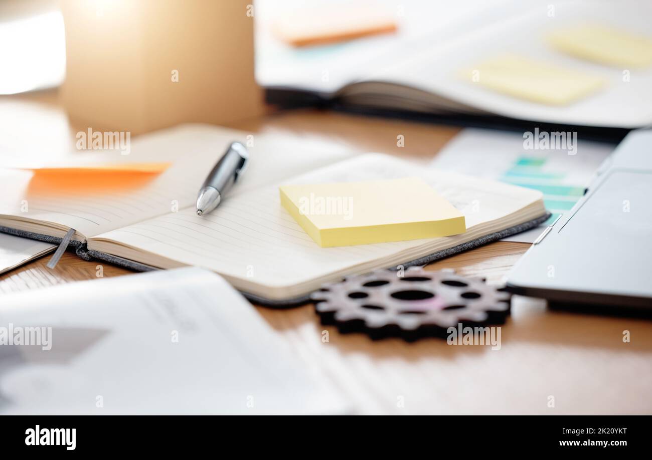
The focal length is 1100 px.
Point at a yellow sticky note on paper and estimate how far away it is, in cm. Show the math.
Position in the image: (371, 211)
Endpoints: (283, 206), (463, 215)
Size in pixels = sqrt((463 - 283)^2 + (215 - 206)^2) = 180 px
Real size: about 8.1 cm
Distance = focal length * real size / size in pixels = 1100 * 8.1 / 180 = 49.5 cm
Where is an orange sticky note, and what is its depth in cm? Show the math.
Position in the image: (105, 169)
Endpoints: (26, 169), (169, 166)
Size in pixels = sqrt((169 - 26)^2 + (169 - 166)^2) = 143 px
Real size: about 7.4 cm
Distance = focal length * real size / size in pixels = 1100 * 7.4 / 143 = 56.9 cm
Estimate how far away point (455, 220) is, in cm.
49.1
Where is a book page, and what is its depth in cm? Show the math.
Position in the image: (287, 245)
Endpoints: (91, 248), (538, 193)
Size in pixels = sqrt((538 - 91)^2 + (248 - 193)^2) = 450 px
Real size: about 20.2 cm
Distance = focal length * real size / size in pixels = 1100 * 20.2 / 450 = 49.4 cm
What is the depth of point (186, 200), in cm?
54.5
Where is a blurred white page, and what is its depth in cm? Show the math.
Position in the image: (525, 167)
Endpoints: (440, 151), (590, 180)
Size in pixels = sqrt((590 - 440)^2 + (180 - 151)^2) = 153 px
Real size: about 8.9 cm
Distance = focal length * real size / size in pixels = 1100 * 8.9 / 153 = 64.0 cm
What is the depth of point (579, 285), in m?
0.434
